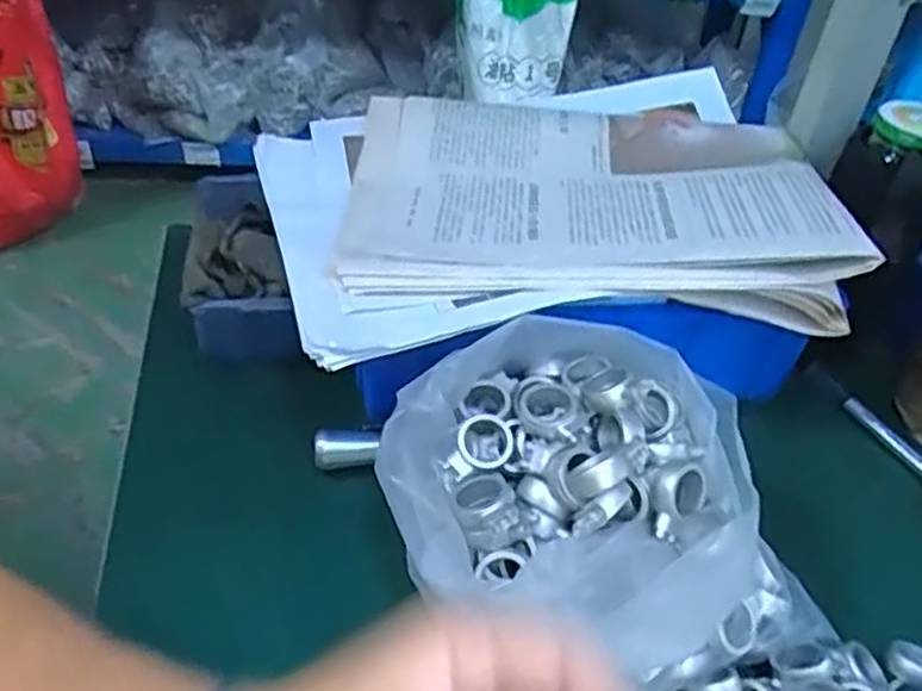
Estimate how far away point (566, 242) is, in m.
0.449
